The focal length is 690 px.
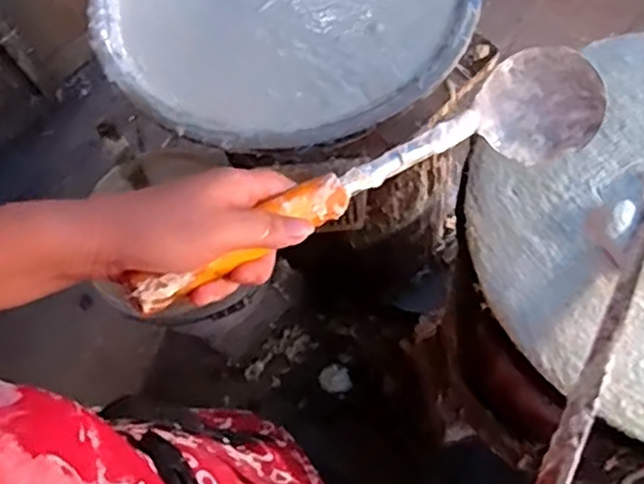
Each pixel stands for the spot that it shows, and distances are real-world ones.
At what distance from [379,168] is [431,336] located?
59.2cm

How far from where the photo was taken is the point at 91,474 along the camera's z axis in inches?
11.40

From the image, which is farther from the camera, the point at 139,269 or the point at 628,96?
the point at 628,96

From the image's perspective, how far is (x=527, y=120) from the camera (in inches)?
21.58

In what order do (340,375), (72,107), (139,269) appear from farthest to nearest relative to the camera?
(72,107)
(340,375)
(139,269)

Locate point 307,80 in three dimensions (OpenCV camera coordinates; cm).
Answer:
(-1.7, -20.0, 84.8)

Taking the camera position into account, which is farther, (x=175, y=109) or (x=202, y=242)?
(x=175, y=109)

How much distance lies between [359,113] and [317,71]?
91mm

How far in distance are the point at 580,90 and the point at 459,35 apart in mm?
339

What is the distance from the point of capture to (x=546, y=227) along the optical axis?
55.7cm

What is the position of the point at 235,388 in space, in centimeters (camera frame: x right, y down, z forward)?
(-17.5, 29.7, 144.7)

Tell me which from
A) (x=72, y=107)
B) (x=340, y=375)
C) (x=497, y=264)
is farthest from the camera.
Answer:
(x=72, y=107)

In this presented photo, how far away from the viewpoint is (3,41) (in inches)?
59.30

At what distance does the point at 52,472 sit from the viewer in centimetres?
22.8

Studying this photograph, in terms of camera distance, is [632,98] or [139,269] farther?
[632,98]

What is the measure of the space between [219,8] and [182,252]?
650mm

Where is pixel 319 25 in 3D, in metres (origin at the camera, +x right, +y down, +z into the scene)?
(-0.003, -0.284, 0.889)

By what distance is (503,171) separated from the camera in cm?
58.7

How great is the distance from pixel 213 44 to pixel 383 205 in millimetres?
379

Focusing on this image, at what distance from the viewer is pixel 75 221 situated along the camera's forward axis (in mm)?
362

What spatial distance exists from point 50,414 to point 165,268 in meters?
0.103

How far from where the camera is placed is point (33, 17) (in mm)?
1607

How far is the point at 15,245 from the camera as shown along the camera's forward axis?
1.162 ft
